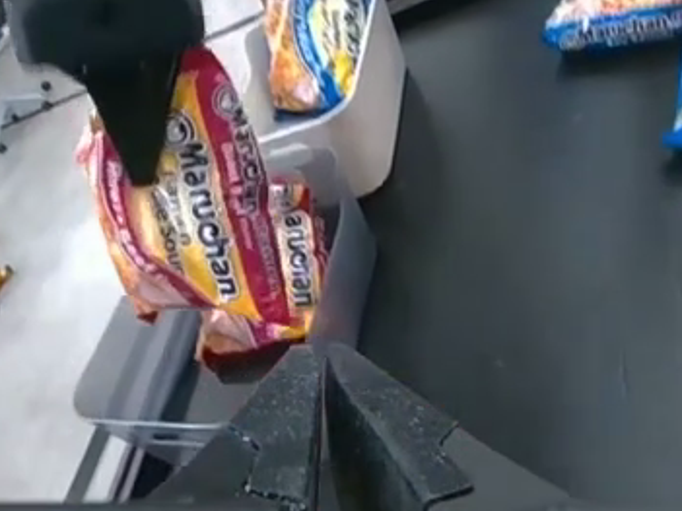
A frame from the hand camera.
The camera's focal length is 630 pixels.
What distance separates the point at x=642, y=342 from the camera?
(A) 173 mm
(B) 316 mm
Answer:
B
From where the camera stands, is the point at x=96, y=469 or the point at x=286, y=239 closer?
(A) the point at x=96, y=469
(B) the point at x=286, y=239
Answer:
B
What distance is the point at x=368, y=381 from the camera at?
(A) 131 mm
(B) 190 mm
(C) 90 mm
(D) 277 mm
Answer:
C
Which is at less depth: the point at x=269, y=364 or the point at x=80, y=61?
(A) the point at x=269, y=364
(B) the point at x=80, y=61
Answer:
B
